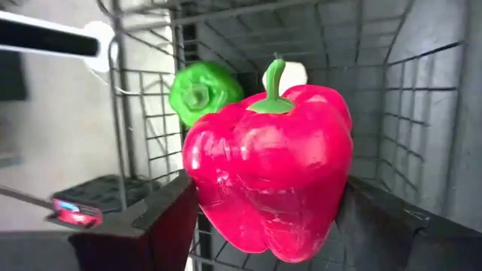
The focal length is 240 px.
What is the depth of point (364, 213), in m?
0.08
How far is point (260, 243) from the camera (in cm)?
10.5
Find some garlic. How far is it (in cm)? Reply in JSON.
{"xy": [292, 71], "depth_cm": 25.1}
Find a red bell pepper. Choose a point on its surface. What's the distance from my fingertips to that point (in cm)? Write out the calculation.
Where the fingertips would meet: pixel (265, 180), depth ≈ 11.0 cm
Red bell pepper: pixel (272, 169), depth ≈ 7.8 cm
Forward = object depth − fingertip depth = 7.8 − 11.0 = -3.2 cm
Right of the fingertips ≈ -0.1 cm
Down from the fingertips ≈ -0.9 cm
Distance = √(forward² + right² + down²) = √((-3.2)² + (-0.1)² + (-0.9)²) = 3.3 cm
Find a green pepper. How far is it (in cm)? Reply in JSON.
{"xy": [203, 89], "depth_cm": 25.5}
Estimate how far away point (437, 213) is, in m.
0.25
